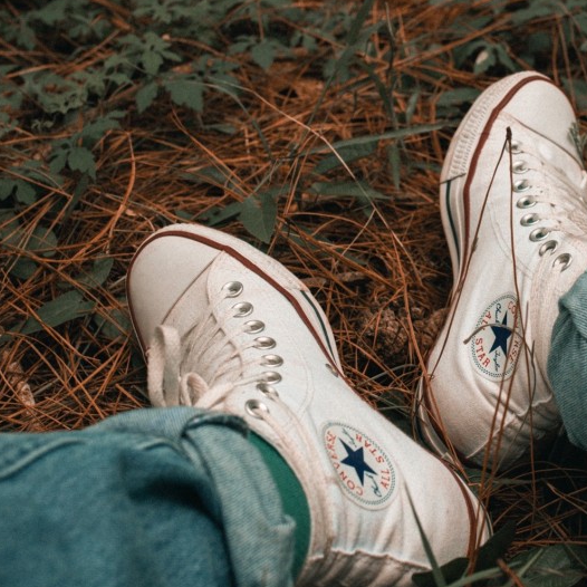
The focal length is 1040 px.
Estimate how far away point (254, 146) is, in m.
0.87
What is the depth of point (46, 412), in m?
0.73
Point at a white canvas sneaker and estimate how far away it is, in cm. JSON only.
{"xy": [511, 267], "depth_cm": 73.8}
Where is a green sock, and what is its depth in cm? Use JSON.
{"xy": [288, 498], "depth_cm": 55.5}
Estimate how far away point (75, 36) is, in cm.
91.0
